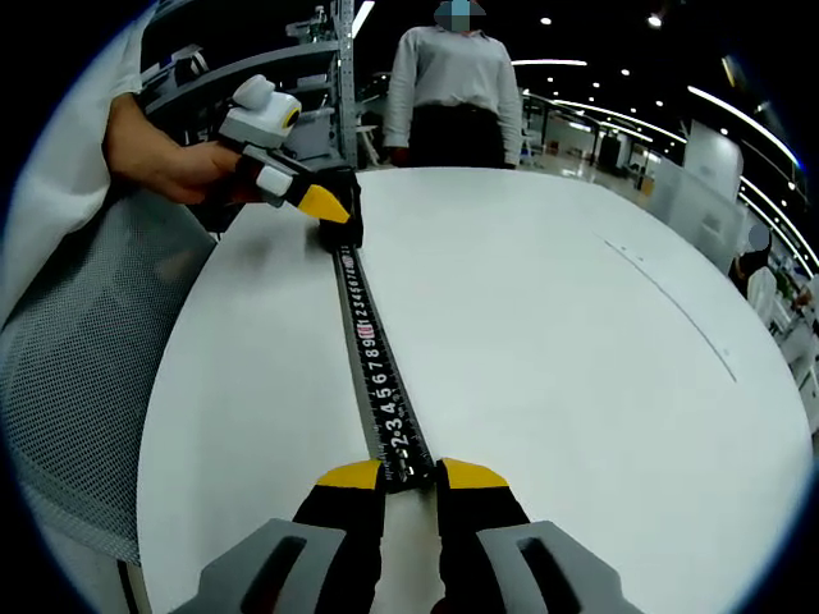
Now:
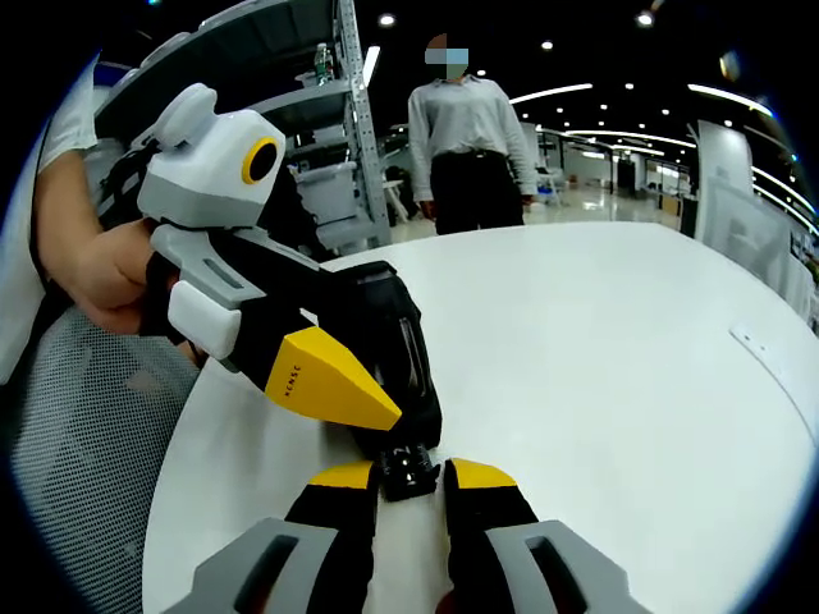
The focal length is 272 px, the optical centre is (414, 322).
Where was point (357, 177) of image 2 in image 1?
[334, 120]
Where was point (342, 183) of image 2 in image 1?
[320, 126]
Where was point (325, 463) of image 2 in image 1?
[311, 249]
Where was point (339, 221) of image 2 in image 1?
[314, 158]
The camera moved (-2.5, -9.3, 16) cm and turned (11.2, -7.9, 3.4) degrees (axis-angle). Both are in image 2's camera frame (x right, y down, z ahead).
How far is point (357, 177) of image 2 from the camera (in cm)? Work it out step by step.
Match in image 1: (334, 120)
Lens distortion: too large to triangulate
Depth by eye ~ 114.3 cm
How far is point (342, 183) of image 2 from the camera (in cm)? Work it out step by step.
Match in image 1: (320, 126)
Lens distortion: too large to triangulate
Depth by eye ~ 114.3 cm
